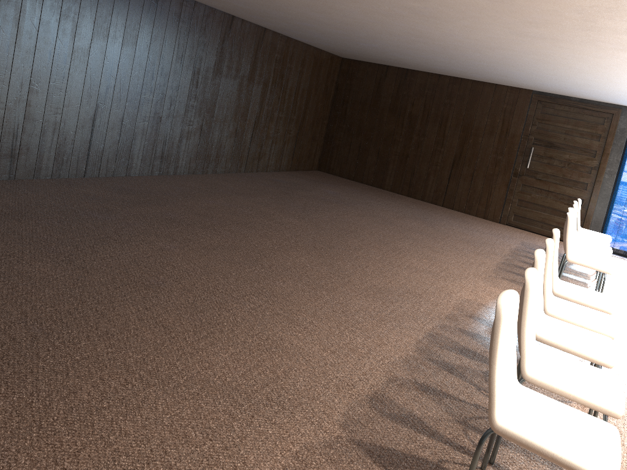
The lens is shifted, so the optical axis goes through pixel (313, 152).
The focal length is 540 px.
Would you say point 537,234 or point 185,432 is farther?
point 537,234

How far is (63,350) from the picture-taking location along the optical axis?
273 cm

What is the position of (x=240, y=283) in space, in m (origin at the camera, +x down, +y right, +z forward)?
(1.02, -0.56, 4.16)

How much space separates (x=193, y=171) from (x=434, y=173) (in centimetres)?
469

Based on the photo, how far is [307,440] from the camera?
2437 millimetres

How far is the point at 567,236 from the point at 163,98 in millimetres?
5200

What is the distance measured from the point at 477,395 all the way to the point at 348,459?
46.1 inches

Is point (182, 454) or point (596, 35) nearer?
point (182, 454)

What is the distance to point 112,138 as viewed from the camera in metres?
6.67

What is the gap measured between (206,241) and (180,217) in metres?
0.74

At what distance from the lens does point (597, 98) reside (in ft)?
28.4

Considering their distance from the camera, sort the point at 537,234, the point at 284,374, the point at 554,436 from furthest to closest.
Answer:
the point at 537,234, the point at 284,374, the point at 554,436

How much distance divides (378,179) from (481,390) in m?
7.66

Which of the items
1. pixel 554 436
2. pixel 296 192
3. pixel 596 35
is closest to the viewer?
pixel 554 436

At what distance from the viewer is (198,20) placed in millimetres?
7453

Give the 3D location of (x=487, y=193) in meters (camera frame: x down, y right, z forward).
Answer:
(0.76, 3.19, 9.83)

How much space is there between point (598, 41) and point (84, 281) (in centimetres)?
433

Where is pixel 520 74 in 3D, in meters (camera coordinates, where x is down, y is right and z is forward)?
(-1.11, 2.96, 7.66)

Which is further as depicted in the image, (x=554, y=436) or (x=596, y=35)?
(x=596, y=35)

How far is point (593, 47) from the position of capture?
4.69 m

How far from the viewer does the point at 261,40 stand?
878 centimetres

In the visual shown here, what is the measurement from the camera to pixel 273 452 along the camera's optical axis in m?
2.31

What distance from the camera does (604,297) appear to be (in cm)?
423
